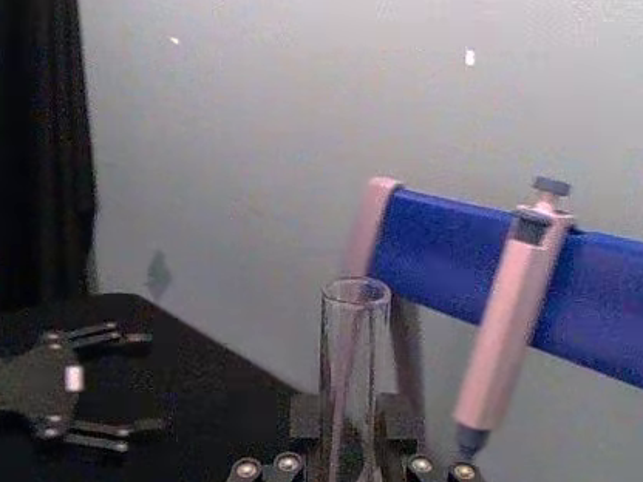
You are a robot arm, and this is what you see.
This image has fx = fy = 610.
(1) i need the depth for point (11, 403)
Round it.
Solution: It's roughly 0.37 meters from the lens.
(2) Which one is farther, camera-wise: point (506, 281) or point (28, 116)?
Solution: It's point (28, 116).
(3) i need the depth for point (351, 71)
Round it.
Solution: 0.56 meters from the camera.
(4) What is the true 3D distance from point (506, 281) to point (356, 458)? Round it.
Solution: Roughly 0.19 meters in a straight line.
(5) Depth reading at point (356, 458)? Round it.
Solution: Its depth is about 0.14 meters.
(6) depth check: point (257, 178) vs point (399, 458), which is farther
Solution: It's point (257, 178).
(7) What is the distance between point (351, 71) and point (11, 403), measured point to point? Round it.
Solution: Close to 0.39 meters.
